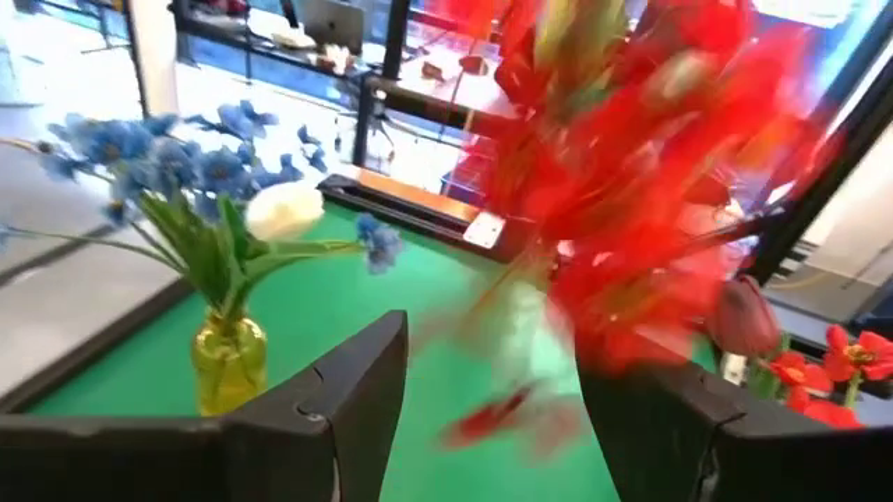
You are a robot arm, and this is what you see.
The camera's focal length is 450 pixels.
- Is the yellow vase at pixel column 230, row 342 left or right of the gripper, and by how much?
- Left 0.209 meters
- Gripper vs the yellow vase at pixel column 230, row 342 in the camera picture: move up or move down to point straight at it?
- Down
